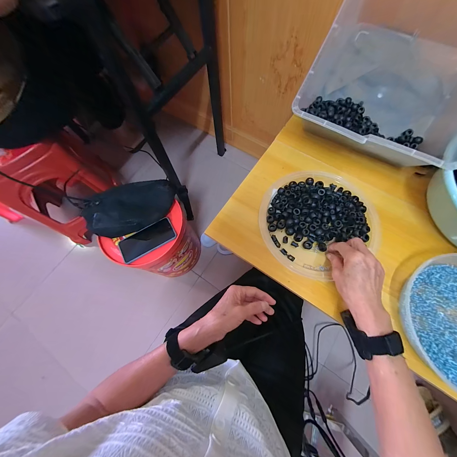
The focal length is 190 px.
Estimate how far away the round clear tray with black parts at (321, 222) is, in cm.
40.2
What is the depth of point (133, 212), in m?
0.535
